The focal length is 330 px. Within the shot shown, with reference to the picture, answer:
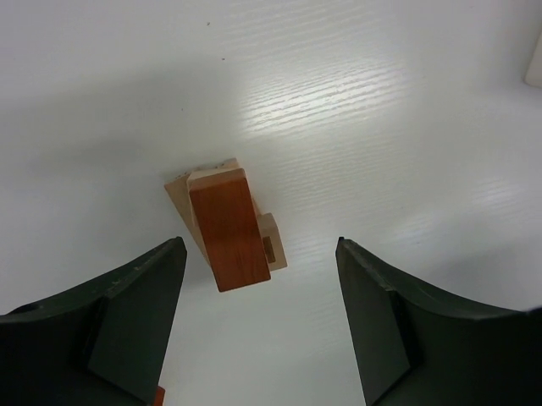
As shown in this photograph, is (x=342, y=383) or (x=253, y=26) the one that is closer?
(x=253, y=26)

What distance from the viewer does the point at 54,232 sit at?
0.233m

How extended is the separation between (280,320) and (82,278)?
15.7 cm

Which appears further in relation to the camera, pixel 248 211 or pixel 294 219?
pixel 294 219

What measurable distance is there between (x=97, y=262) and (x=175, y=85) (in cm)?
14.0

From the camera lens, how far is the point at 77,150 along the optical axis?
22.1 cm

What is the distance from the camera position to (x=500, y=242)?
0.286 m

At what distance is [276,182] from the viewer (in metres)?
0.245

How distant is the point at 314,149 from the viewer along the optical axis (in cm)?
24.2

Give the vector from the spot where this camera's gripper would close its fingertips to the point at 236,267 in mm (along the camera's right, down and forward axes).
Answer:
(-14, 17, 32)

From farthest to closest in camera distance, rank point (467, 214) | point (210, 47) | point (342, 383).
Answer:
point (342, 383)
point (467, 214)
point (210, 47)

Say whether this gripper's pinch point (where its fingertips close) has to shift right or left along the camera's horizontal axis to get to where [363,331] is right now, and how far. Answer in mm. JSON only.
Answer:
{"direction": "right", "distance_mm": 36}

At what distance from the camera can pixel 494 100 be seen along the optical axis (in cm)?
25.1

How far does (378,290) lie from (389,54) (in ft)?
0.648

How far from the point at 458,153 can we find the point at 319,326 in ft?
0.595

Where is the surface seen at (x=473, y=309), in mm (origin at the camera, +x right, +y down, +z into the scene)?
(41, 22, 67)

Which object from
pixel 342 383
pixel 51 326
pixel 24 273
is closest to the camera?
pixel 51 326

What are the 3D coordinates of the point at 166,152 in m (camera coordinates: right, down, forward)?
(-0.075, -0.035, 0.229)

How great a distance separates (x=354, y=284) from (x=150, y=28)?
0.198 metres

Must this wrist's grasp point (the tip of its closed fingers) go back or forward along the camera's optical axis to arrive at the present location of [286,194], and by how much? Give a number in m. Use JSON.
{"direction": "forward", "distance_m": 0.100}

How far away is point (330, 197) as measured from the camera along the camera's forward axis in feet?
0.833

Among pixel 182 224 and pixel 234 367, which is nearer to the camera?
pixel 182 224

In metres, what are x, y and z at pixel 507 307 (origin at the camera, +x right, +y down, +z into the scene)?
(0.224, 0.100, 0.315)

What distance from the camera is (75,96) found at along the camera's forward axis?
213 mm

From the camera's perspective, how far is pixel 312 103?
0.766 ft

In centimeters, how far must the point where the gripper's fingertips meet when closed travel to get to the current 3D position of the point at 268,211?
10.2
